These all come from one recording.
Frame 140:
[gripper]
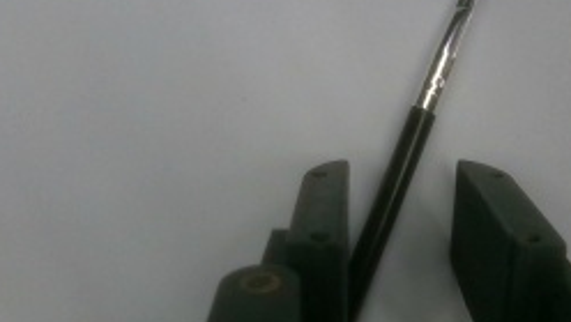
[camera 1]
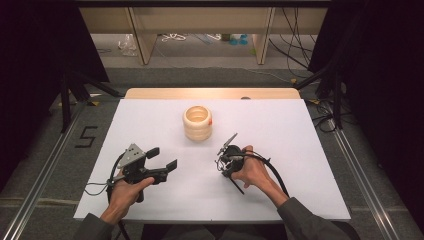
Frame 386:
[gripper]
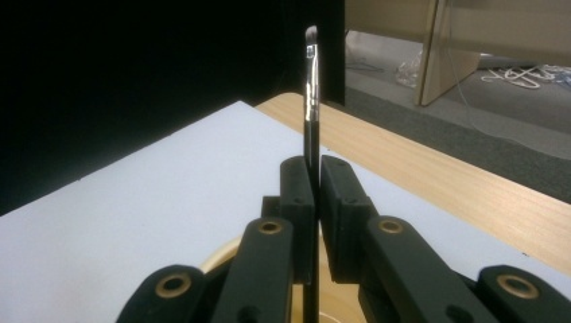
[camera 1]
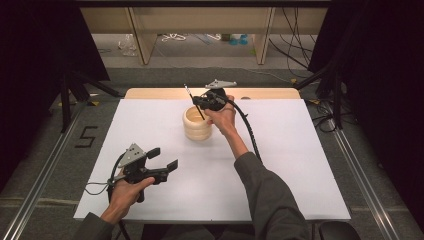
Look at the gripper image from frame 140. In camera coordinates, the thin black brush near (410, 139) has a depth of 0.108 m.
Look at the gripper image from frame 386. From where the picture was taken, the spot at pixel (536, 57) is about 1.160 m away.
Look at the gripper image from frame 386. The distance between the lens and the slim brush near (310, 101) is 0.102 m.
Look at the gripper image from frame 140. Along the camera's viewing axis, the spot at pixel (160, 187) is 0.117 m out.
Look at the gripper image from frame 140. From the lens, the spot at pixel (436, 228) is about 0.106 m away.
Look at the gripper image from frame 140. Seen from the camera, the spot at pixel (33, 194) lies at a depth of 0.121 m.
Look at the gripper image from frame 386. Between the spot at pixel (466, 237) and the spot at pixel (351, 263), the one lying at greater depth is the spot at pixel (466, 237).
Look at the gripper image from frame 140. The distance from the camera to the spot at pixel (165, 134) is 0.118 m.
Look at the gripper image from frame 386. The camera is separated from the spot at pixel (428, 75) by 1.508 m.
